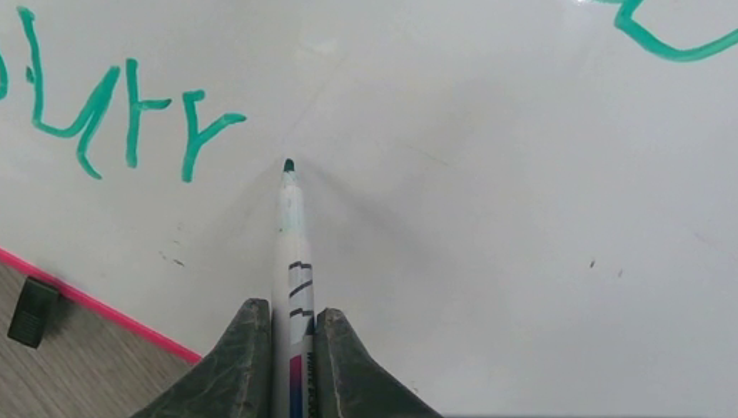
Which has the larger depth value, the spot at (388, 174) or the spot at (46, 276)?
The spot at (46, 276)
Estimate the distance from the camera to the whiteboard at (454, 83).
6.7 inches
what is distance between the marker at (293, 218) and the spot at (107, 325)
5.9 inches
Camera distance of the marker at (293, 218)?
6.2 inches
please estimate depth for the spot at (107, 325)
10.3 inches
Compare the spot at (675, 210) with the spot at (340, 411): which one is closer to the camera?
The spot at (340, 411)
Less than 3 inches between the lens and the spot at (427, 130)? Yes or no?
No
